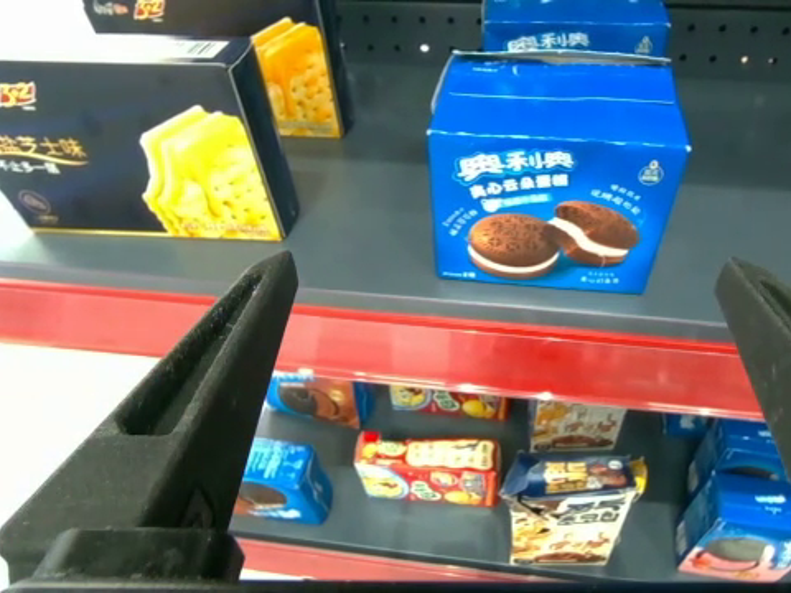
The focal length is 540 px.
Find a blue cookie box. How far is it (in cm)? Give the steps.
Position in the image: (528, 25)
Edges: (483, 28), (669, 28)
Apparent size = 669 − 483 = 186 px
True size ≈ 9.2 cm
Distance from the camera = focal length × true size / apparent size = 540 × 9.2 / 186 = 26.7 cm
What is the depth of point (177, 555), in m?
0.063
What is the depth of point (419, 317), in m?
0.265
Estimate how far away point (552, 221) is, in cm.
23.9
